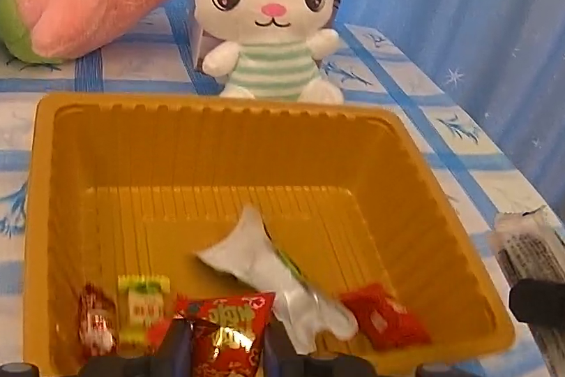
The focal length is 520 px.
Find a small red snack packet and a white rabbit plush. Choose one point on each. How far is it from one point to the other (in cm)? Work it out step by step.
Small red snack packet: pixel (385, 323), depth ≈ 30.7 cm
White rabbit plush: pixel (269, 1), depth ≈ 40.6 cm
Offset across the image ≈ 24.9 cm
Depth offset = 40.6 - 30.7 = 9.9 cm
Total distance = √(offset across the image² + depth offset²) = √(24.9² + 9.9²) = 26.8 cm
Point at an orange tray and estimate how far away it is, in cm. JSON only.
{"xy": [137, 181], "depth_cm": 37.3}
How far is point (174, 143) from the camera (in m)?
0.365
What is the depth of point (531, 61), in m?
0.720
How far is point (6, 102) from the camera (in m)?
0.428
